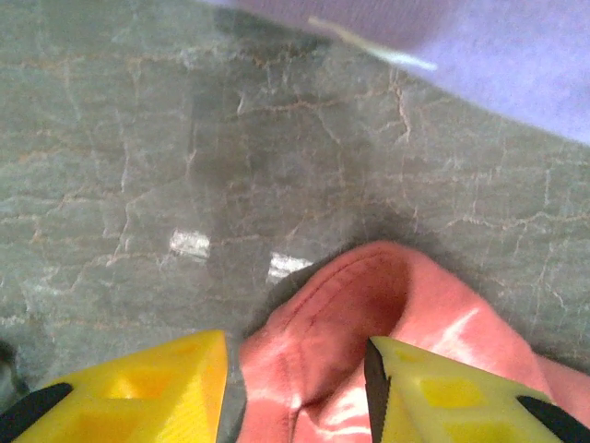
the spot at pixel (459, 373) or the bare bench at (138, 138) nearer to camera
The spot at pixel (459, 373).
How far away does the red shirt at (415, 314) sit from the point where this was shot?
114 mm.
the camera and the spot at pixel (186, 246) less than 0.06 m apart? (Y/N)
N.
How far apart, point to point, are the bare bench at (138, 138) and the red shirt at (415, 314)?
99 mm.
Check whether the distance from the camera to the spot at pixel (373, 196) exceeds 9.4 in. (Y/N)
N.
